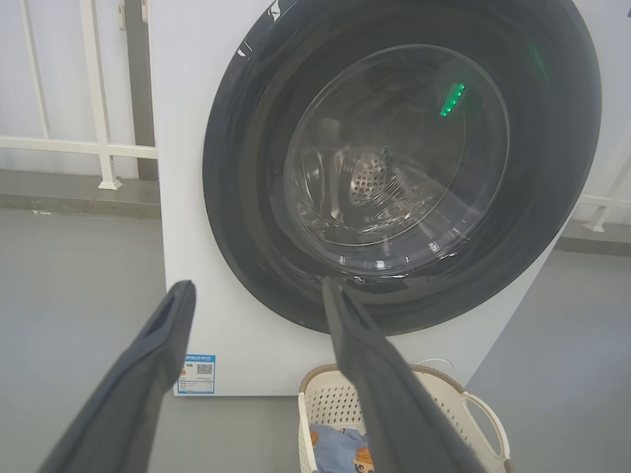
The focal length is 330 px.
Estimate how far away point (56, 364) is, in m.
0.614
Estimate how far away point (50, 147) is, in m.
1.061
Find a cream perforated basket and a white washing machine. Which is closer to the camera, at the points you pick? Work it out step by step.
Cream perforated basket: at (328, 403), depth ≈ 54.2 cm
White washing machine: at (381, 127), depth ≈ 40.4 cm
Depths: 40.4 < 54.2
Closer: white washing machine
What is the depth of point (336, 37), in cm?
31.0
